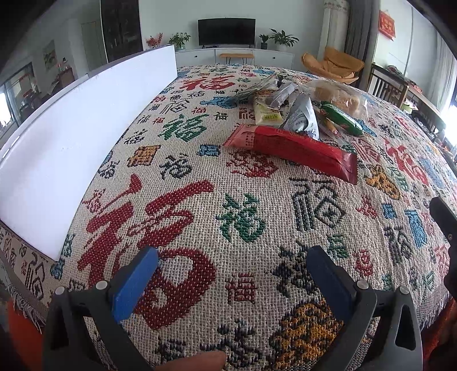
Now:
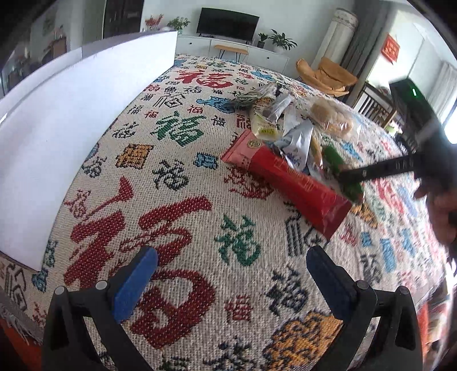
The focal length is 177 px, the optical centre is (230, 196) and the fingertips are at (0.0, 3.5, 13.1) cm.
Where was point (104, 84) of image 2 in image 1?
[110, 99]
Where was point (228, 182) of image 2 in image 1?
[231, 165]
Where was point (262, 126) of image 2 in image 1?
[265, 113]
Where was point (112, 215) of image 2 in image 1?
[122, 206]
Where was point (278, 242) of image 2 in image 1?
[285, 217]
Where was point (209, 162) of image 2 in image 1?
[212, 151]
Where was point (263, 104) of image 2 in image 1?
[266, 95]
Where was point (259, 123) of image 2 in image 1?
[261, 111]
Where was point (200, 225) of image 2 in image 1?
[202, 206]
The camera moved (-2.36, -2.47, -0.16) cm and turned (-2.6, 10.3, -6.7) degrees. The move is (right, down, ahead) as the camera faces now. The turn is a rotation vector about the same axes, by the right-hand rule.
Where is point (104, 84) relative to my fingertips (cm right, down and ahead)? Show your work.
Match in image 1: (110, 99)
Lens distortion: noticeable, but triangulation still works here
With the camera's turn undone = (110, 99) rotated by (2.6, -10.3, 6.7) degrees = (68, 54)
Shift in x = 68 - 104 = -36 px
Pixels from centre = 68 - 230 = -162 px
Depth = (focal length · move right - pixels from centre · move ahead) / shift = (177 · (-2.36) - (-162) · (-0.16)) / (-36) = (-417.72 - 25.92) / (-36) = -443.64 / (-36) = 12.3 cm
Right of the camera ≈ -13.5 cm
Down from the camera ≈ -12.0 cm
Offset = (right, down, depth) - fingertips = (-13.5, -12.0, 12.3) - (0.0, 3.5, 13.1) = (-13.5, -15.5, -0.8) cm
Between the fingers? no
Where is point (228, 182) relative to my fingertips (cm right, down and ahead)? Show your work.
Match in image 1: (231, 165)
Lens distortion: small
With the camera's turn undone = (231, 165) rotated by (2.6, -10.3, 6.7) degrees = (203, 155)
Shift in y = 155 - 182 = -27 px
Pixels from centre = 155 - 196 = -41 px
Depth = (focal length · move down - pixels from centre · move ahead) / shift = (177 · (-2.47) - (-41) · (-0.16)) / (-27) = (-437.19 - 6.56) / (-27) = -443.75 / (-27) = 16.4 cm
Right of the camera = (x - centre x) · depth / focal length = (228 - 230) · 16.4 / 177 = -0.2 cm
Down from the camera = (y - centre y) · depth / focal length = (182 - 196) · 16.4 / 177 = -1.3 cm
Offset = (right, down, depth) - fingertips = (-0.2, -1.3, 16.4) - (0.0, 3.5, 13.1) = (-0.2, -4.8, 3.3) cm
Between the fingers? no
